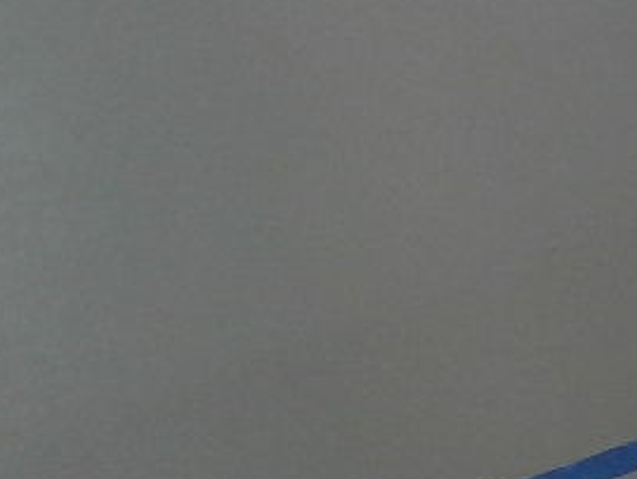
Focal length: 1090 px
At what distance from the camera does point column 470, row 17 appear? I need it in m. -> I'd say 0.433 m.
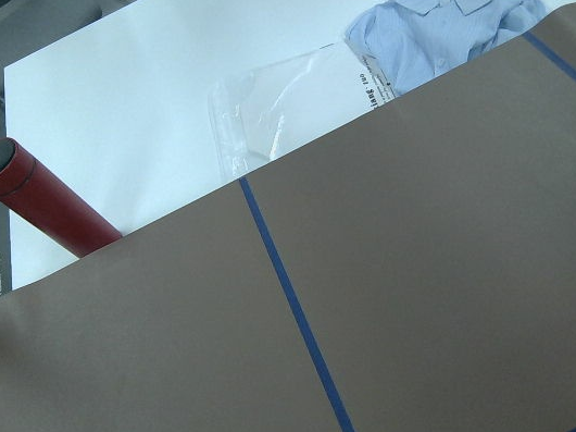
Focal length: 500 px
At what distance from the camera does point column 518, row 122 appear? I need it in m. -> I'd say 0.556 m.
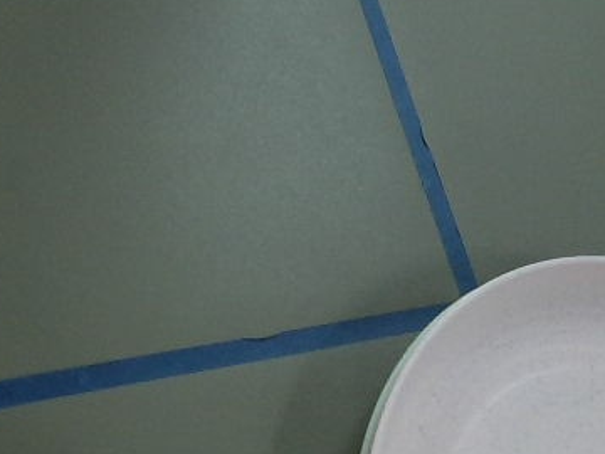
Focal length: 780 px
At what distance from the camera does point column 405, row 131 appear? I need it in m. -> I'd say 0.371 m.
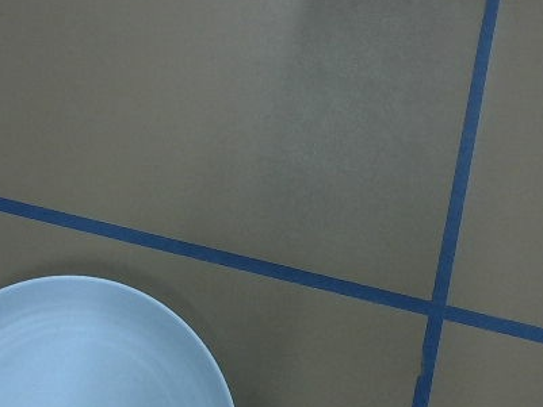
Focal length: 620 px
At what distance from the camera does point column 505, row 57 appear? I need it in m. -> I'd say 0.489 m.
